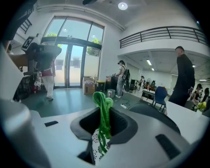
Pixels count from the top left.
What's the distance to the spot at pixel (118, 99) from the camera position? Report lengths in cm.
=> Roughly 184.4 cm from the viewpoint.
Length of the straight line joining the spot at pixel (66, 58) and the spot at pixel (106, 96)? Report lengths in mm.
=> Straight line: 2571 mm.
